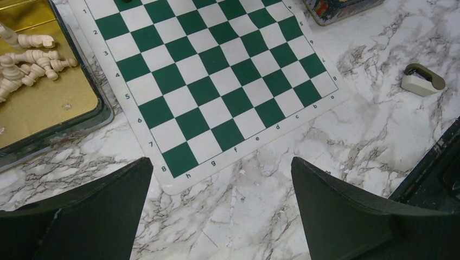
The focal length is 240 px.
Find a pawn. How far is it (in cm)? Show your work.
Position in the image: (37, 71)
Opposite edges: (27, 85), (39, 67)
Apparent size = √((39 - 27)² + (85 - 67)²) = 22 px
Physical size ≈ 2.8 cm
Distance from the camera = focal length · physical size / apparent size = 240 · 2.8 / 22 = 30.5 cm
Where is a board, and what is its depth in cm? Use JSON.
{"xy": [222, 76], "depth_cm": 35.6}
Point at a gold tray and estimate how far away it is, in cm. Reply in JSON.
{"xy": [42, 105], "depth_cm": 29.8}
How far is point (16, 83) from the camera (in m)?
0.287
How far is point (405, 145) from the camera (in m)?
0.391
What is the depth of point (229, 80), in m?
0.356
